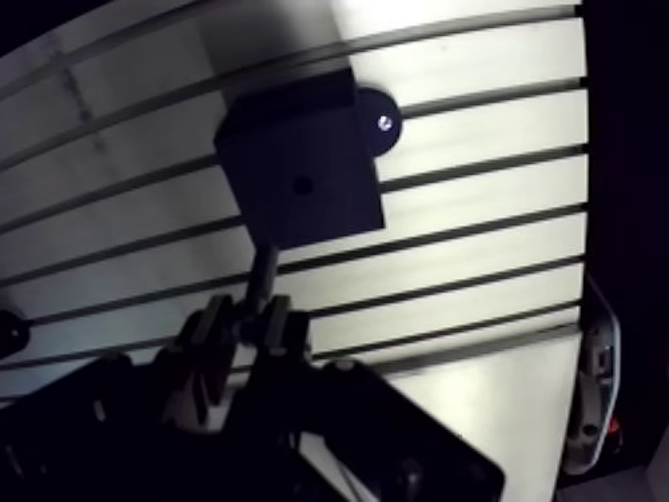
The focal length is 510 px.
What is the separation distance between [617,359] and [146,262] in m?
0.429

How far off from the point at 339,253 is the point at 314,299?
1.78 inches

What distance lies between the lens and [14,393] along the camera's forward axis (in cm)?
48.8

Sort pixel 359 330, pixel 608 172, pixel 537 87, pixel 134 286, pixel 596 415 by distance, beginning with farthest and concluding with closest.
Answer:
pixel 608 172 → pixel 596 415 → pixel 359 330 → pixel 134 286 → pixel 537 87

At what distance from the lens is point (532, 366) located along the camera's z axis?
0.441 meters

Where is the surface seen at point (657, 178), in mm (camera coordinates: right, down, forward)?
(1036, -241, 1396)

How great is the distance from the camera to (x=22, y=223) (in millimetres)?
361

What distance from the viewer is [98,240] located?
0.367 m

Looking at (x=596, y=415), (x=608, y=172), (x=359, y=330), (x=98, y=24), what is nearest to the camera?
(x=98, y=24)

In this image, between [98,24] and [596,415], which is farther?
[596,415]

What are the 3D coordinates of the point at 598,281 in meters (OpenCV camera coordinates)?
(0.937, 0.102, 1.641)

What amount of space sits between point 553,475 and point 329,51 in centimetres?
57.7

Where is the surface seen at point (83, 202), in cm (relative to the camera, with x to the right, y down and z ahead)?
(-18.9, -3.8, 35.1)

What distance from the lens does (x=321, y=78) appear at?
290 mm

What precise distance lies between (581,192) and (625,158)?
1249mm

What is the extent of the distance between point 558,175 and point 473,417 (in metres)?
0.267

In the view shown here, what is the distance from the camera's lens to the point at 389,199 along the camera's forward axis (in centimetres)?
35.1

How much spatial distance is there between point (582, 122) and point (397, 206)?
0.475 feet

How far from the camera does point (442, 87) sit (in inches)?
11.92

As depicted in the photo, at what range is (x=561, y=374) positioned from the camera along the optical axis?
0.449 meters

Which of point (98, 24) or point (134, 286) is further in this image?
point (134, 286)

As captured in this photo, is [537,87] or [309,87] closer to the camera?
[309,87]

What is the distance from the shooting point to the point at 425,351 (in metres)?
0.443
